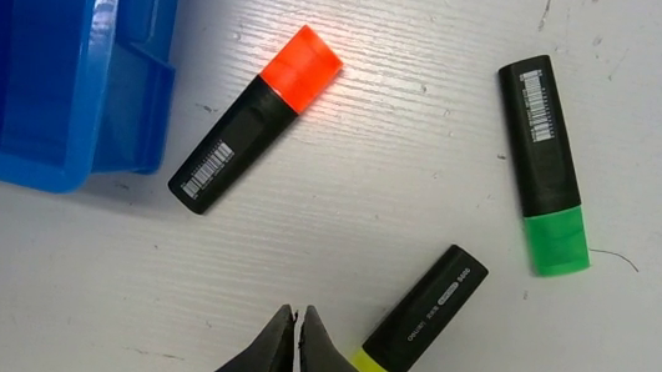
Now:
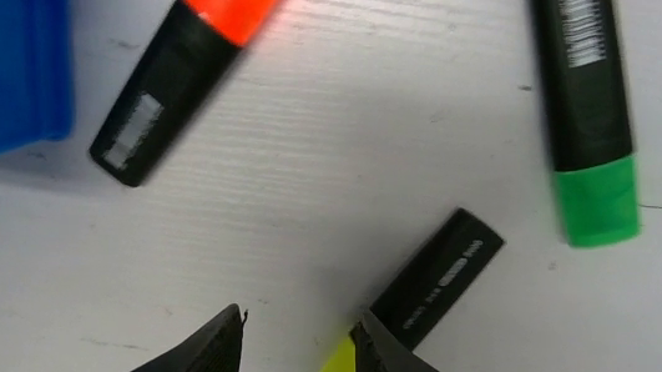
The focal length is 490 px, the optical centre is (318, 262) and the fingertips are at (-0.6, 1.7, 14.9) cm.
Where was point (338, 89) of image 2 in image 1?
[364, 150]
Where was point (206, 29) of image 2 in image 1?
[276, 98]
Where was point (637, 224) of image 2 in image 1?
[587, 261]
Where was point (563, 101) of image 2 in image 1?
[527, 164]
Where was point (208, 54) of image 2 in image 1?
[275, 116]
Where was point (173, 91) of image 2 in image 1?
[244, 142]
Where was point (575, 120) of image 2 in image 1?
[536, 178]
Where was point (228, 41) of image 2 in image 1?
[290, 109]
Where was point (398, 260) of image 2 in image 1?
[404, 284]
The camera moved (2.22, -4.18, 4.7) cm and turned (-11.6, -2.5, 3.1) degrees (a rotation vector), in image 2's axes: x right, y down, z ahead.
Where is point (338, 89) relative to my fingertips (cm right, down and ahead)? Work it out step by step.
Same point in image 1: (364, 150)
Lens distortion: small
Without the rotation = (364, 150) rotated by (11.6, 2.5, -3.1) degrees = (380, 35)
Disparity in y = 35 - 89 = -54 px
Pixels from centre = 35 - 262 = -227 px
Depth = (focal length * move down - pixels from centre * move ahead) / disparity = (490 * (-4.18) - (-227) * 4.7) / (-54) = (-2048.2 - (-1066.9)) / (-54) = -981.3 / (-54) = 18.2 cm
Right of the camera = (x - centre x) * depth / focal length = (338 - 318) * 18.2 / 490 = 0.7 cm
Down from the camera = (y - centre y) * depth / focal length = (89 - 262) * 18.2 / 490 = -6.4 cm
Offset = (right, down, depth) - fingertips = (0.7, -6.4, 18.2) - (-0.6, 1.7, 14.9) = (1.3, -8.1, 3.3) cm
Is that point where the fingertips would close? no
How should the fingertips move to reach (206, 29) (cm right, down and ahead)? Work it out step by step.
Same point in image 1: (276, 98)
Lens distortion: small
Without the rotation = (276, 98) rotated by (11.6, 2.5, -3.1) degrees = (282, -19)
Disparity in x = 282 - 206 = 76 px
Pixels from centre = 282 - 318 = -36 px
Depth = (focal length * move right - pixels from centre * move ahead) / disparity = (490 * 2.22 - (-36) * 4.7) / 76 = (1087.8 - (-169.2)) / 76 = 1257 / 76 = 16.5 cm
Right of the camera = (x - centre x) * depth / focal length = (206 - 318) * 16.5 / 490 = -3.8 cm
Down from the camera = (y - centre y) * depth / focal length = (29 - 262) * 16.5 / 490 = -7.8 cm
Offset = (right, down, depth) - fingertips = (-3.8, -7.8, 16.5) - (-0.6, 1.7, 14.9) = (-3.2, -9.5, 1.6) cm
Is that point where the fingertips would close? no
